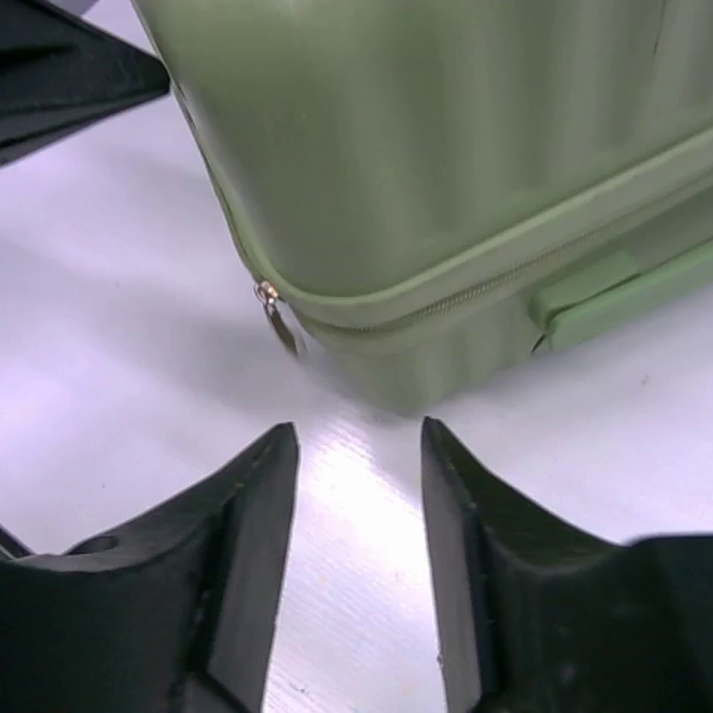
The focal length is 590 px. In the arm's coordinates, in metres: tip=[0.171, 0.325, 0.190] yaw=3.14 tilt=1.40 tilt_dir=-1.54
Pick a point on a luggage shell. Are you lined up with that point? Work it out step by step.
Luggage shell: at (467, 184)
Spot straight below the gripper: (436, 565)
Error right in the picture ≈ 0.034 m
Error up in the picture ≈ 0.070 m
Picture right, in the arm's axes = (cos(yaw), sin(yaw)) = (cos(3.14), sin(3.14)) = (-1.000, 0.002)
Picture up, in the arm's axes = (-sin(yaw), cos(yaw)) = (-0.002, -1.000)
Move = error right × picture right + error up × picture up = 0.034 × (-1.000, 0.002) + 0.070 × (-0.002, -1.000) = (-0.034, -0.070) m
Goal = tip + move = (0.171, 0.325) + (-0.034, -0.070) = (0.137, 0.255) m
Distance to move = √((-0.034)² + (-0.070)²) = 0.078 m
Lined up (within 0.02 m)? 0.078 ≥ 0.02, so no
